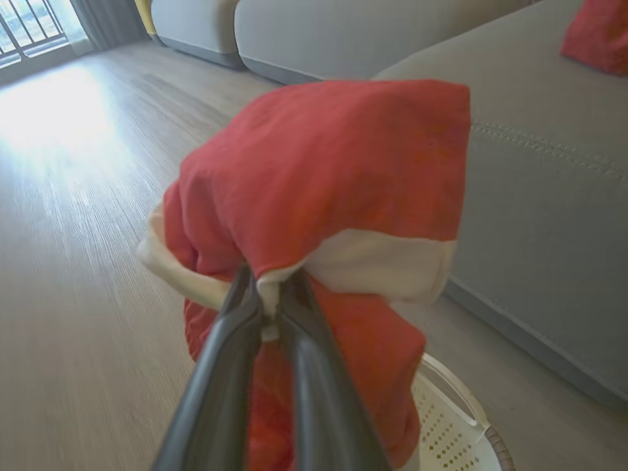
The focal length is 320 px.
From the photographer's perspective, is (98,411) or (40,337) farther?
(40,337)

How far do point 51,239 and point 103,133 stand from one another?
66.2 centimetres

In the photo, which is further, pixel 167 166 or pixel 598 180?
pixel 167 166

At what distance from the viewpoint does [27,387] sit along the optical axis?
0.536 metres

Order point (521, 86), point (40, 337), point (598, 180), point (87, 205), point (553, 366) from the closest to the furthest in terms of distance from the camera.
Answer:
point (598, 180), point (521, 86), point (553, 366), point (40, 337), point (87, 205)

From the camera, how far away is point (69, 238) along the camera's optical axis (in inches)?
32.01

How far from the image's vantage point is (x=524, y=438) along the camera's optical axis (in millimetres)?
452

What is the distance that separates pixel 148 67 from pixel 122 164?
4.017ft

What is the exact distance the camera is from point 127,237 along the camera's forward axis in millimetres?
794

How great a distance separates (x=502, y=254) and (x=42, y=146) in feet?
5.574

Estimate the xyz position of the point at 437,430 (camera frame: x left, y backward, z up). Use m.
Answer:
(-0.148, -0.403, -0.235)

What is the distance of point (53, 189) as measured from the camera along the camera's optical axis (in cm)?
100.0

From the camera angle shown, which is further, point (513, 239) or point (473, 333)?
point (473, 333)

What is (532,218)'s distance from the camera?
0.357 metres

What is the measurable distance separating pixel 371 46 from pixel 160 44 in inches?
80.01

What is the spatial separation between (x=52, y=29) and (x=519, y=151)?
3443mm

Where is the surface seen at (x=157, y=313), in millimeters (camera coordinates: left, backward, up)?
(318, -628, -159)

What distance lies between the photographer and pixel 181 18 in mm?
1672

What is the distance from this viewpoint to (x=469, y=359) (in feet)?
1.740

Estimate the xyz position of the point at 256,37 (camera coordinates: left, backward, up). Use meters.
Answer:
(0.233, -1.267, 0.813)

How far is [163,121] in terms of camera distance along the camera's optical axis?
1.281 m

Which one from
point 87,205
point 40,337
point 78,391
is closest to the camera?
point 78,391

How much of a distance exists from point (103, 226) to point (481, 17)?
3.543ft
